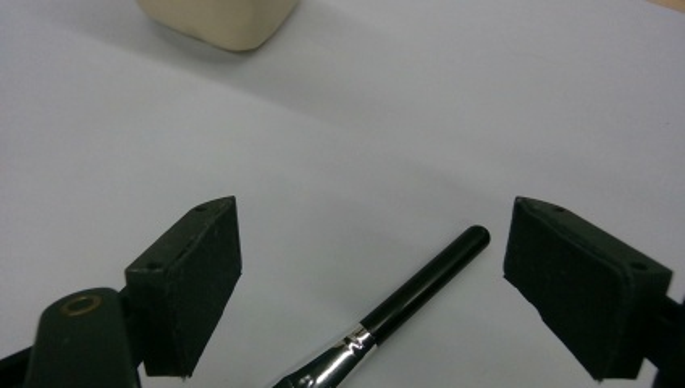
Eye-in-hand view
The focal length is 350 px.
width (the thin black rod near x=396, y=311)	0.011 m
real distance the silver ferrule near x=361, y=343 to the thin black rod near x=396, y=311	0.019 m
